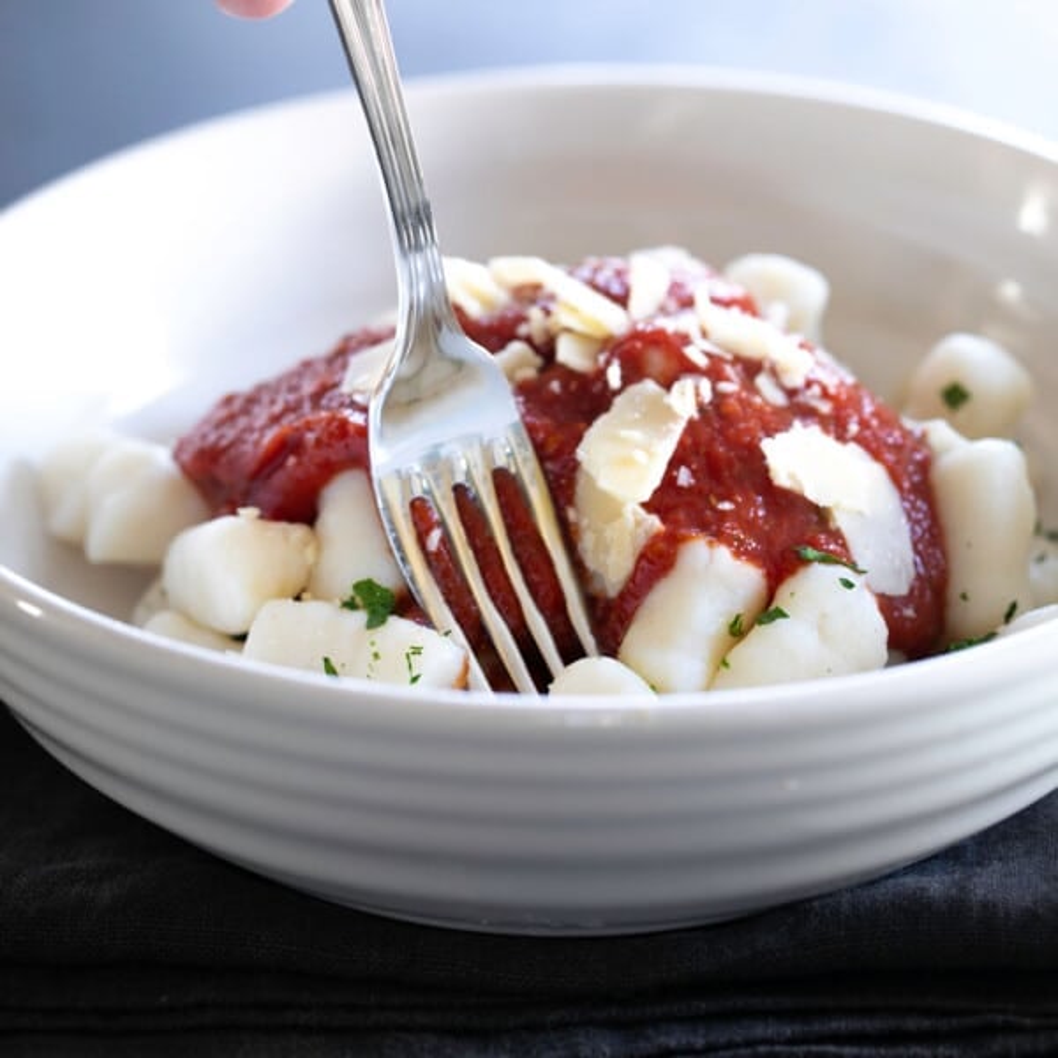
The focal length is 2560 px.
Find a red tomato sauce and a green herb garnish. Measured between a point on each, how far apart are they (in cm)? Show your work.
Red tomato sauce: pixel (556, 418), depth ≈ 35.0 cm
Green herb garnish: pixel (826, 558), depth ≈ 33.5 cm
Gap in the image plane ≈ 4.0 cm
Depth gap = 35.0 − 33.5 = 1.5 cm
Straight-line distance = √(gap in the image plane² + depth gap²) = √(4.0² + 1.5²) = 4.3 cm
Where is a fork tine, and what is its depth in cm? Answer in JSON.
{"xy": [469, 561], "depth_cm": 33.6}
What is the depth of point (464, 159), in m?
0.450
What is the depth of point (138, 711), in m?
0.288
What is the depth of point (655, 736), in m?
0.271
